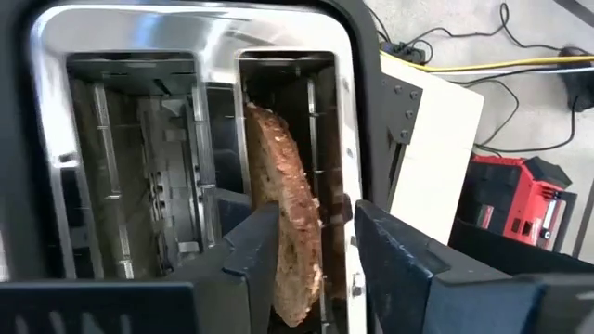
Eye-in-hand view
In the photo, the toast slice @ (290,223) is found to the left of the gripper.
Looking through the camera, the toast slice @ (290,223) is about eleven centimetres away.
